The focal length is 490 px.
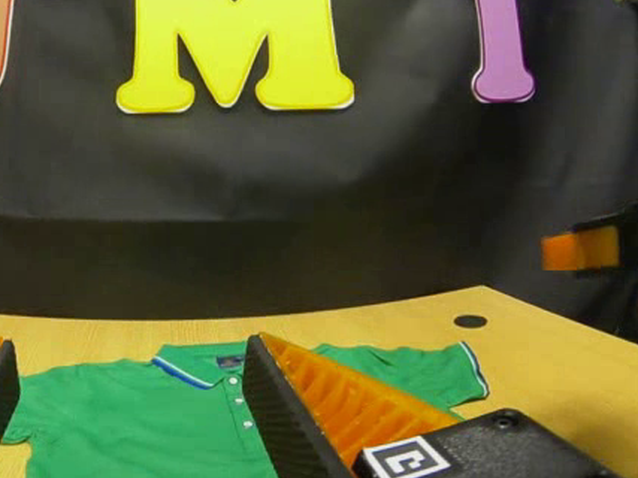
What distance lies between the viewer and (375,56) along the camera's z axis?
0.641 metres

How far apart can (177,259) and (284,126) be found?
0.257m

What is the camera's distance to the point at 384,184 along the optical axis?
69.3 centimetres

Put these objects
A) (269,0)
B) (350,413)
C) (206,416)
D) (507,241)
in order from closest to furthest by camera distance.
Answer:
(350,413)
(206,416)
(269,0)
(507,241)

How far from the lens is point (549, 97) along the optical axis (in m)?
0.696

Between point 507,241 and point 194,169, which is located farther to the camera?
point 507,241

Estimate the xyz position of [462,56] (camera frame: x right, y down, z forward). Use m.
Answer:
(0.238, -0.290, 0.663)

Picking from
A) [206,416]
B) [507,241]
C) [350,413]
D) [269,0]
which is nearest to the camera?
[350,413]

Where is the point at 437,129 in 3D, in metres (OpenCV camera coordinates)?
(0.183, -0.171, 0.686)

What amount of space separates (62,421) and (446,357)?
408mm

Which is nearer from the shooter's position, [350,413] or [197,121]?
[350,413]

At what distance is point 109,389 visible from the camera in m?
0.447

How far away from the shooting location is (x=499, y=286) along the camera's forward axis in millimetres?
777

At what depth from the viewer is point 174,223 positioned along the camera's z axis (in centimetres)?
62.6

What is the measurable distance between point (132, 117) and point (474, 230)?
55.6 centimetres

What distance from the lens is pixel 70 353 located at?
19.87 inches

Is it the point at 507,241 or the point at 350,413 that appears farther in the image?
the point at 507,241

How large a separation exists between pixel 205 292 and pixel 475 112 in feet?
1.651

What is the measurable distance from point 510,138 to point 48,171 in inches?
27.34

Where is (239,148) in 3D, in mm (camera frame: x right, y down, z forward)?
(-105, -137, 625)

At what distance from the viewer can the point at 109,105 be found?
575 mm

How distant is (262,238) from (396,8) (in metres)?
0.430

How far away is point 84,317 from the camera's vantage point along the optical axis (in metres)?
0.639
